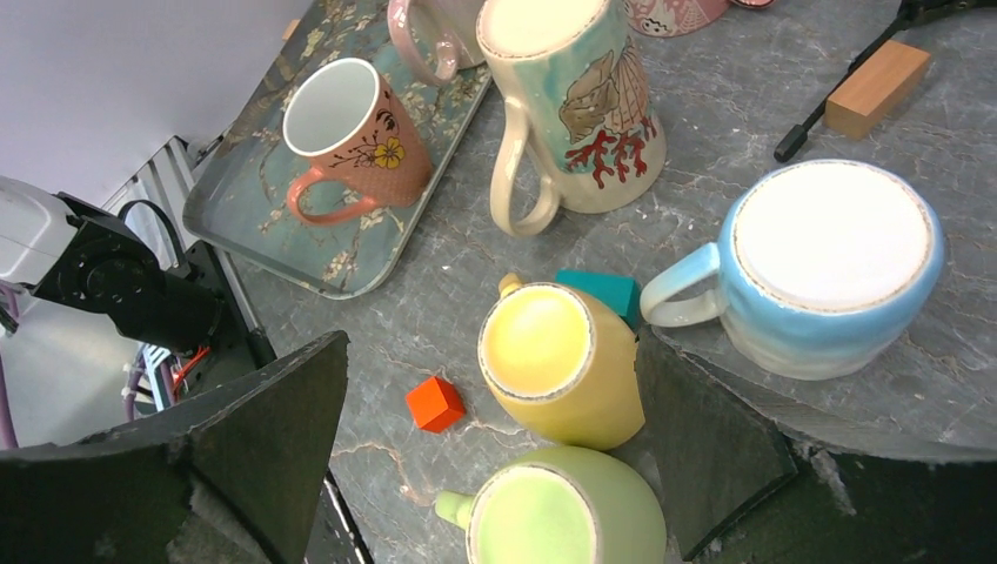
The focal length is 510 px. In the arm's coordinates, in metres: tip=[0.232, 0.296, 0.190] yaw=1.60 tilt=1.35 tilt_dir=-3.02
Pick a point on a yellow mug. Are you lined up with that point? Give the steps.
Yellow mug: pixel (555, 341)
Where the gripper would land, going straight down: (565, 398)
Error right in the image ≈ -0.002 m
Error up in the image ≈ 0.025 m
Image right, in the arm's axes = (cos(yaw), sin(yaw)) = (cos(1.60), sin(1.60)) = (-0.029, 1.000)
Image up, in the arm's axes = (-sin(yaw), cos(yaw)) = (-1.000, -0.029)
Move = error right * image right + error up * image up = -0.002 * (-0.029, 1.000) + 0.025 * (-1.000, -0.029) = (-0.025, -0.003) m
Target = tip + move = (0.232, 0.296) + (-0.025, -0.003) = (0.207, 0.293) m
Length of the move = sqrt((-0.025)^2 + (-0.003)^2) = 0.025 m
Lined up (within 0.02 m)? 0.025 >= 0.02, so no
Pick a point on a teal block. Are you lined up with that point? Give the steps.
Teal block: pixel (614, 288)
Where the gripper would land, going straight down: (565, 398)
Error right in the image ≈ 0.014 m
Error up in the image ≈ 0.081 m
Image right, in the arm's axes = (cos(yaw), sin(yaw)) = (cos(1.60), sin(1.60)) = (-0.029, 1.000)
Image up, in the arm's axes = (-sin(yaw), cos(yaw)) = (-1.000, -0.029)
Move = error right * image right + error up * image up = 0.014 * (-0.029, 1.000) + 0.081 * (-1.000, -0.029) = (-0.081, 0.012) m
Target = tip + move = (0.232, 0.296) + (-0.081, 0.012) = (0.151, 0.308) m
Length of the move = sqrt((-0.081)^2 + 0.012^2) = 0.082 m
Lined up (within 0.02 m)? 0.082 >= 0.02, so no
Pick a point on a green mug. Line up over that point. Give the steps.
Green mug: pixel (566, 510)
Where the gripper would land, going straight down: (565, 398)
Error right in the image ≈ -0.002 m
Error up in the image ≈ -0.044 m
Image right, in the arm's axes = (cos(yaw), sin(yaw)) = (cos(1.60), sin(1.60)) = (-0.029, 1.000)
Image up, in the arm's axes = (-sin(yaw), cos(yaw)) = (-1.000, -0.029)
Move = error right * image right + error up * image up = -0.002 * (-0.029, 1.000) + (-0.044) * (-1.000, -0.029) = (0.044, -0.001) m
Target = tip + move = (0.232, 0.296) + (0.044, -0.001) = (0.276, 0.295) m
Length of the move = sqrt(0.044^2 + (-0.001)^2) = 0.044 m
Already lined up (within 0.02 m)? 0.044 >= 0.02, so no
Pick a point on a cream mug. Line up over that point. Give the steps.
Cream mug: pixel (562, 58)
Where the gripper would land, going straight down: (565, 398)
Error right in the image ≈ 0.019 m
Error up in the image ≈ 0.158 m
Image right, in the arm's axes = (cos(yaw), sin(yaw)) = (cos(1.60), sin(1.60)) = (-0.029, 1.000)
Image up, in the arm's axes = (-sin(yaw), cos(yaw)) = (-1.000, -0.029)
Move = error right * image right + error up * image up = 0.019 * (-0.029, 1.000) + 0.158 * (-1.000, -0.029) = (-0.159, 0.014) m
Target = tip + move = (0.232, 0.296) + (-0.159, 0.014) = (0.073, 0.310) m
Length of the move = sqrt((-0.159)^2 + 0.014^2) = 0.160 m
Already lined up (within 0.02 m)? 0.160 >= 0.02, so no
